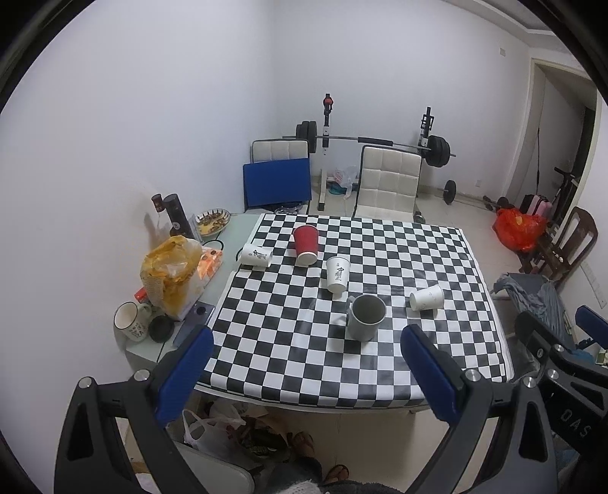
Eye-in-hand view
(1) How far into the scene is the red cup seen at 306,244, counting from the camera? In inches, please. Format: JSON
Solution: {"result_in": 29.5}
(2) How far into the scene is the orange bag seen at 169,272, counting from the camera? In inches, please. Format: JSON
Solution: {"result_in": 18.5}
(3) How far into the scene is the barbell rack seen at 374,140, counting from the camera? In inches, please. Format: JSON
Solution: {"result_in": 77.6}
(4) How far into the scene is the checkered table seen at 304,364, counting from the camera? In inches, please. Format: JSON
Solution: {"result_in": 21.1}
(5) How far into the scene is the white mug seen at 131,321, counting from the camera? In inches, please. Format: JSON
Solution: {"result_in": 21.2}
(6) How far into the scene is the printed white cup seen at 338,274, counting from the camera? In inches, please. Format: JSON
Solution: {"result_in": 26.2}
